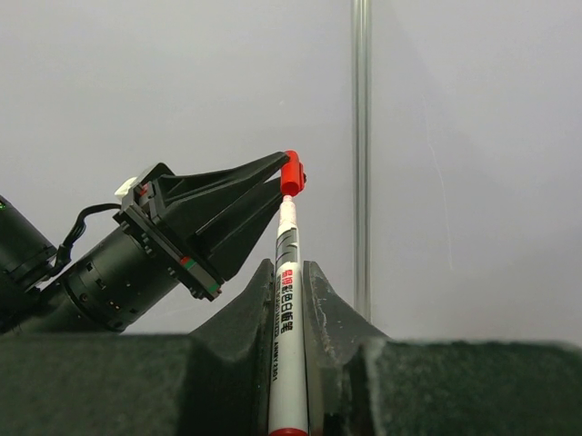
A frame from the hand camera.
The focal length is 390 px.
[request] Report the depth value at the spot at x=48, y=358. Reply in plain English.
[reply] The estimated depth of the spot at x=48, y=358 from the camera is 33 mm.
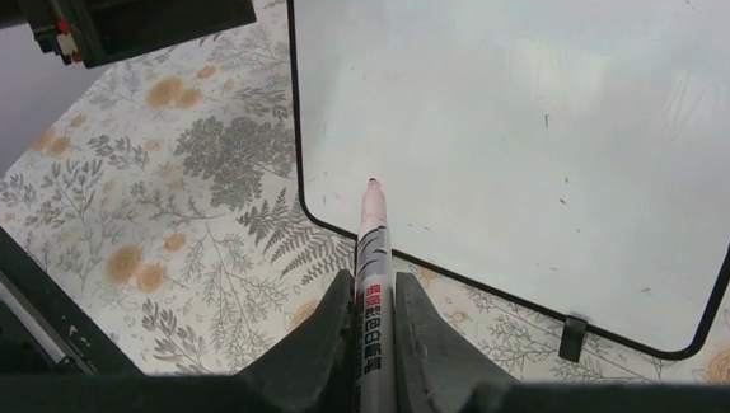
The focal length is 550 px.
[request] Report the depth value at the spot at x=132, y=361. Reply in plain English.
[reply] The estimated depth of the spot at x=132, y=361 from the camera is 464 mm.
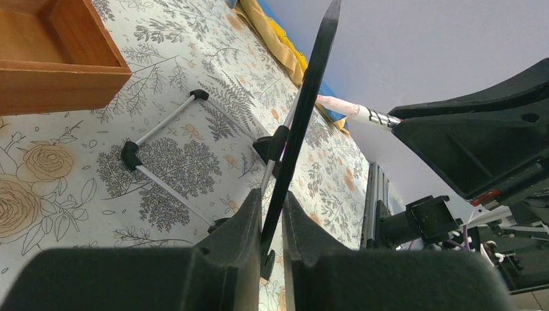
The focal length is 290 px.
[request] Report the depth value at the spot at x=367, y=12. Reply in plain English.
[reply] The estimated depth of the spot at x=367, y=12 from the camera is 752 mm.
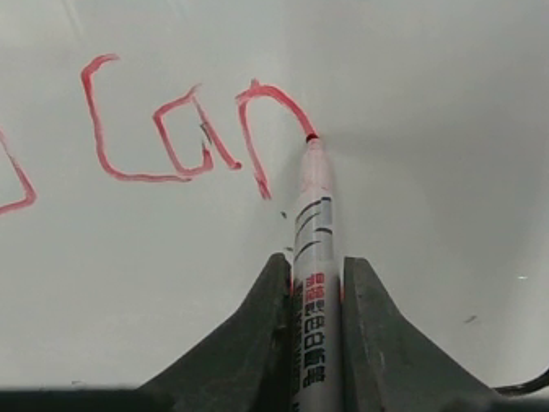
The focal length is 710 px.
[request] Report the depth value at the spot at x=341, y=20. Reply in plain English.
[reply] The estimated depth of the spot at x=341, y=20 from the camera is 174 mm.
